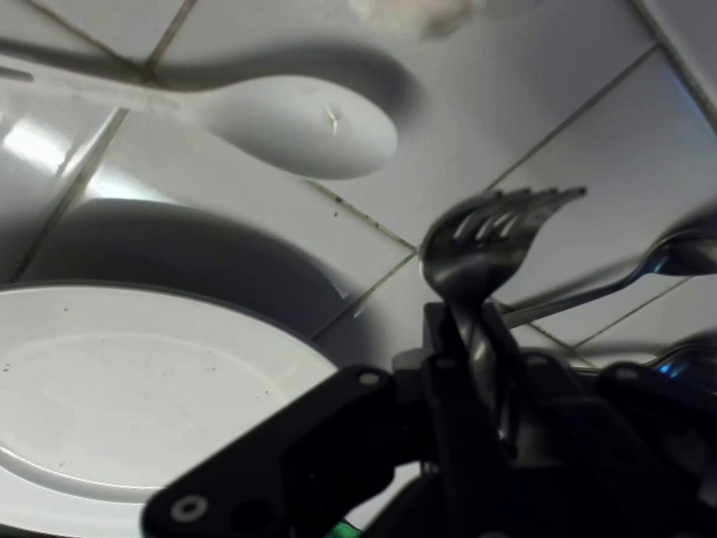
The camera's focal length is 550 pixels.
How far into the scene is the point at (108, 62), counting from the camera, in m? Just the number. 0.151
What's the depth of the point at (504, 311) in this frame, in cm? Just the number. 24.0
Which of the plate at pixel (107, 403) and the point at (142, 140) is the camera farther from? plate at pixel (107, 403)
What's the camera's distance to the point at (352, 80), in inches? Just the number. 6.3
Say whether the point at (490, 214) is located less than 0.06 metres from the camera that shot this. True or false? false
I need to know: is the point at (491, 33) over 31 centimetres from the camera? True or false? false
